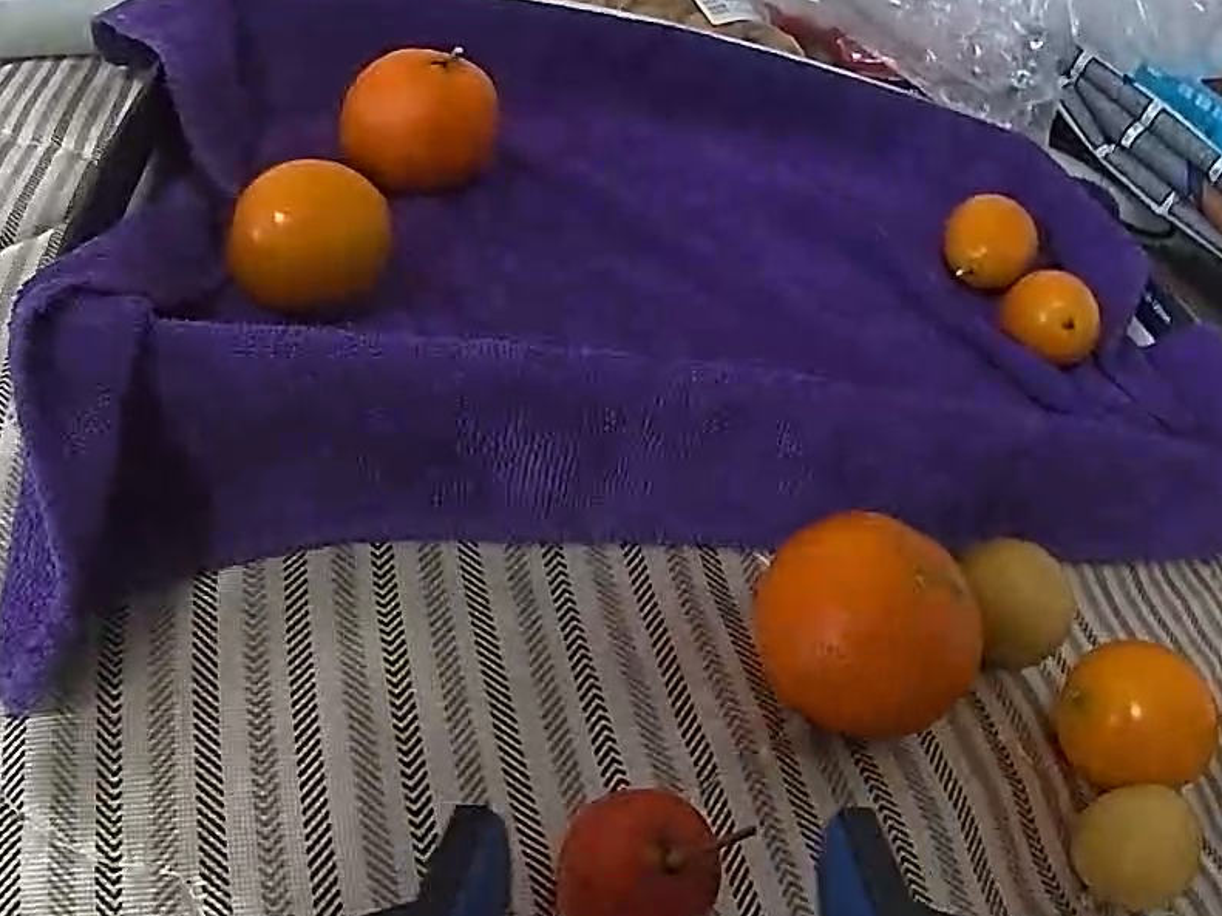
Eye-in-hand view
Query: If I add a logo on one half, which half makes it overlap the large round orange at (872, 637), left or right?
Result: Right
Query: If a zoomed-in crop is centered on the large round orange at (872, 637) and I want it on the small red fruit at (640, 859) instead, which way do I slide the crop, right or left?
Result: Left
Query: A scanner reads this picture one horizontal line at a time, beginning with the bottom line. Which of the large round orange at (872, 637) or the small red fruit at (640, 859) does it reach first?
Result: The small red fruit
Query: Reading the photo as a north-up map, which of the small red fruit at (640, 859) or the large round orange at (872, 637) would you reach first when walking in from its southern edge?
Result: The small red fruit
